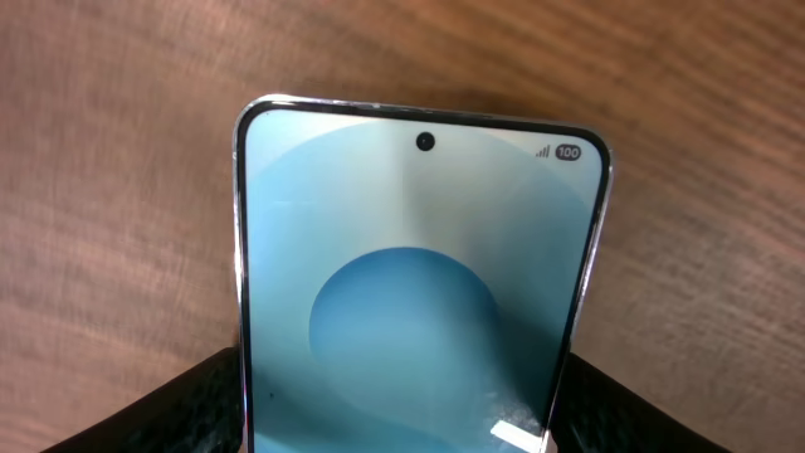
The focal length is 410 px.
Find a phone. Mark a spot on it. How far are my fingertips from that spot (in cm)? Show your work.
Where the fingertips would meet: at (399, 372), depth ≈ 9.5 cm
Phone: at (420, 212), depth ≈ 7.4 cm
Forward = object depth - fingertip depth = 7.4 - 9.5 = -2.1 cm
Right of the fingertips ≈ 0.4 cm
Down from the fingertips ≈ -3.7 cm
Straight-line distance = √(forward² + right² + down²) = √((-2.1)² + 0.4² + (-3.7)²) = 4.3 cm
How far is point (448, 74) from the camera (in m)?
0.079
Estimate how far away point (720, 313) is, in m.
0.096
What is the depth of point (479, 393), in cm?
8.5
